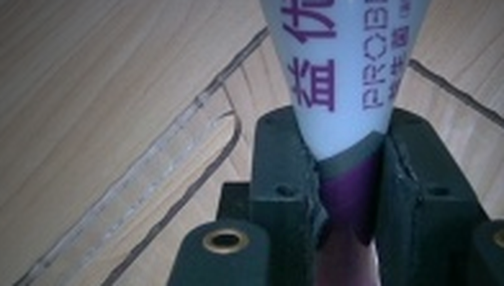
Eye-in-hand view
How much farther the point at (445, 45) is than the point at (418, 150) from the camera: 15.8 centimetres.
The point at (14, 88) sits 27.1 centimetres from the camera.
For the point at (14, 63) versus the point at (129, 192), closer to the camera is the point at (129, 192).
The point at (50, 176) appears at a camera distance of 24.6 centimetres.
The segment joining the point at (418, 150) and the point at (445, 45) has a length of 17.5 centimetres.
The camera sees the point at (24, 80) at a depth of 27.3 centimetres.
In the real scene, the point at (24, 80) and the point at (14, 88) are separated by 0.6 centimetres, point to point.
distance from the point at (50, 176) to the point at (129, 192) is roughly 3.8 centimetres
